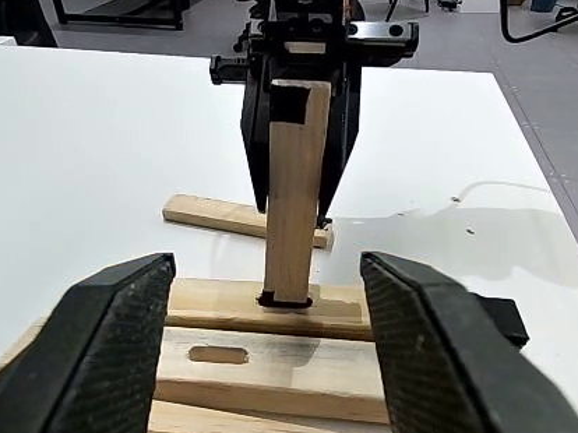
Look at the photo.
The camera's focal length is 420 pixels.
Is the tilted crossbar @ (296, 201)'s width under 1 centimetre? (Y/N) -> N.
